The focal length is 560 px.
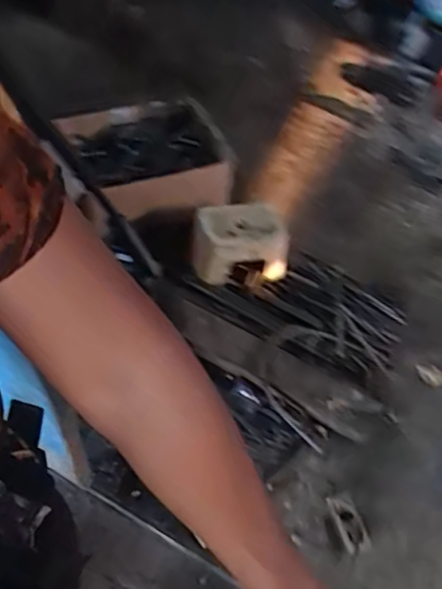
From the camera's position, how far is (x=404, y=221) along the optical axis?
2.019m

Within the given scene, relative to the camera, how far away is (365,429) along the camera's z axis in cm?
145.4

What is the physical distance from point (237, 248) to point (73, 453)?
2.701 ft

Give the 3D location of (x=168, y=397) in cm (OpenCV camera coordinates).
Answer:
(-3.1, 6.2, 32.6)

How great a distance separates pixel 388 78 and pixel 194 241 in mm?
1113

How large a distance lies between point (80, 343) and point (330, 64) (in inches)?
95.31

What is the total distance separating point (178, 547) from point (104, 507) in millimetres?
210

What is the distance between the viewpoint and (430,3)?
2.430 m

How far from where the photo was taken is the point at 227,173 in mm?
1820

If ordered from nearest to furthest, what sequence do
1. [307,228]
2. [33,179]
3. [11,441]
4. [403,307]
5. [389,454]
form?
[33,179]
[11,441]
[389,454]
[403,307]
[307,228]

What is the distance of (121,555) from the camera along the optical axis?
4.135 ft

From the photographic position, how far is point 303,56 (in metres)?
2.458

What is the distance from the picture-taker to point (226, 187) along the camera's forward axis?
1.812 meters

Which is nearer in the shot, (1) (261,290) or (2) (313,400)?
(2) (313,400)

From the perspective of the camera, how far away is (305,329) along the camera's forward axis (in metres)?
1.648

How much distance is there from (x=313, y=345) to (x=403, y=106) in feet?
3.813

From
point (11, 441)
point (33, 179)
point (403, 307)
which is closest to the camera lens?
point (33, 179)

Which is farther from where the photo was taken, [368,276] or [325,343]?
[368,276]

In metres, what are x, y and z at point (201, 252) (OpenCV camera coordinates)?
(-0.062, -0.125, 1.754)

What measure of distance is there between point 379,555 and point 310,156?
4.838 feet

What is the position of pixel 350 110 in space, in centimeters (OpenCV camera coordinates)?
(50.9, -71.6, 233.8)

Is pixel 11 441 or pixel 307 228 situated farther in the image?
pixel 307 228

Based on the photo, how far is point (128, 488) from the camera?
1384 millimetres
